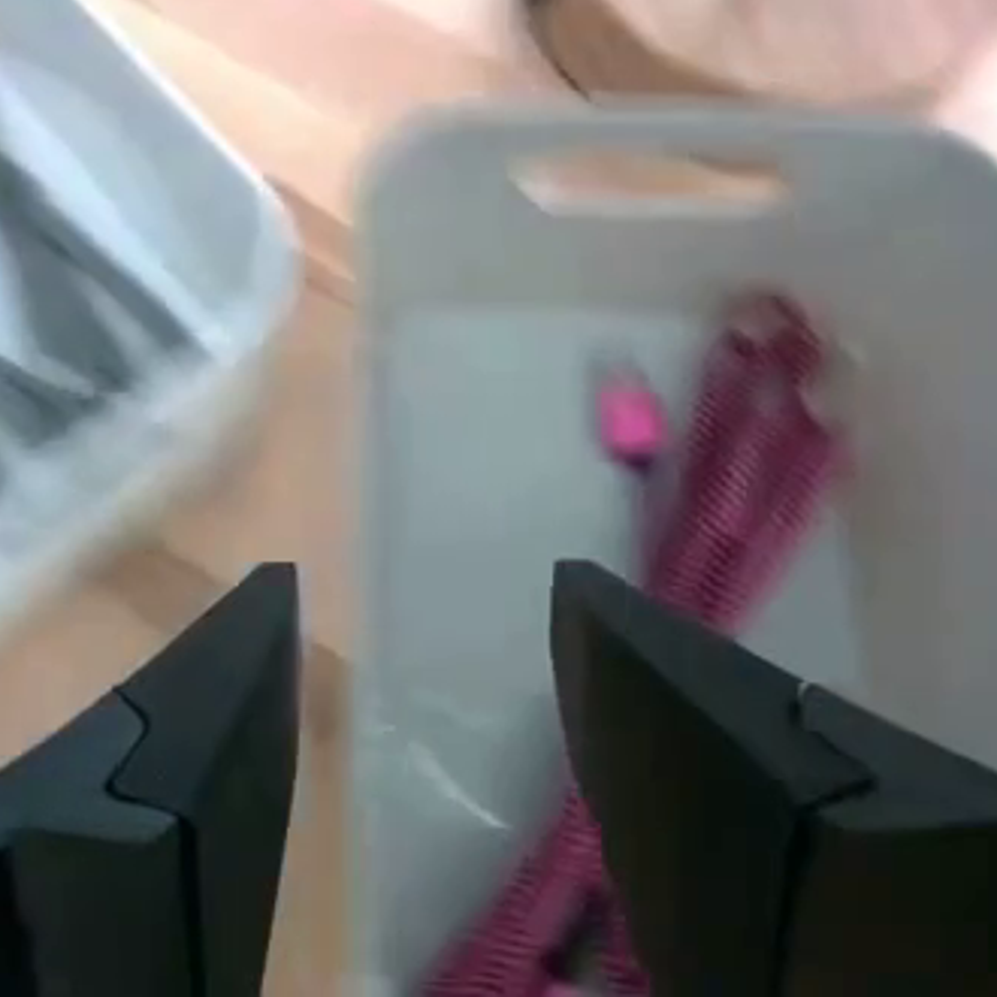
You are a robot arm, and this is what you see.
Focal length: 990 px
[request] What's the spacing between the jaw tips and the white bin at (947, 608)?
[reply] 15.9 centimetres
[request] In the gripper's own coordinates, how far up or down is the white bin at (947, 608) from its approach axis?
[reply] down 5.3 centimetres
